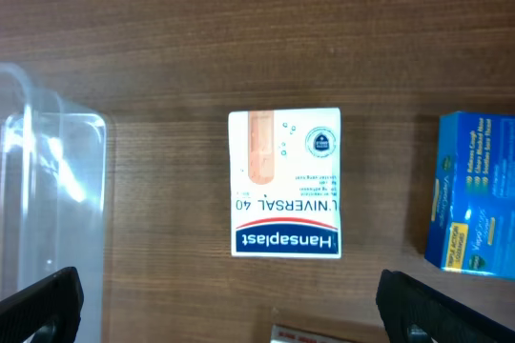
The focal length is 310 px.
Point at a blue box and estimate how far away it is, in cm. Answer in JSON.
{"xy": [486, 227], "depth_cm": 21.7}
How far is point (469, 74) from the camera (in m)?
0.25
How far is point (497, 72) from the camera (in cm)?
24.8
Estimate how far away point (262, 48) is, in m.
0.28
